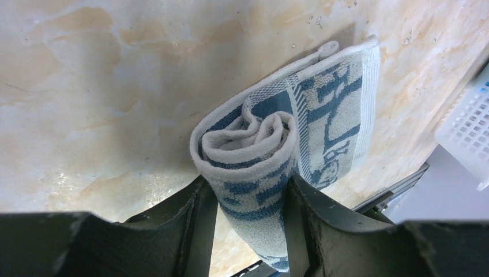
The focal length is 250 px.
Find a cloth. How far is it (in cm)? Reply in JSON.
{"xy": [294, 124], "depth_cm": 11.8}
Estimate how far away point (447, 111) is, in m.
0.426
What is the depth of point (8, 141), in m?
0.082
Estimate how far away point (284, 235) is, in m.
0.144
